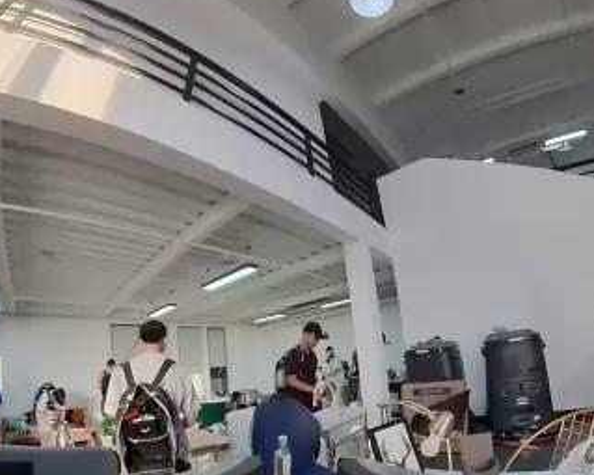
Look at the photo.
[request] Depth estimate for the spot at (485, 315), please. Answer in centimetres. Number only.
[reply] 260.6
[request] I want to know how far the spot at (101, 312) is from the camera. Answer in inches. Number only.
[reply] 195.4
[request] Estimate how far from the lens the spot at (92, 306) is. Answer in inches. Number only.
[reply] 190.7
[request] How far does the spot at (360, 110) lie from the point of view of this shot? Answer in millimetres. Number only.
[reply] 4693
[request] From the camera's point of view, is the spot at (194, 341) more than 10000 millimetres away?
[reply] No.
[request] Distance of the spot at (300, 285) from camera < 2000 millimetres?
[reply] No.
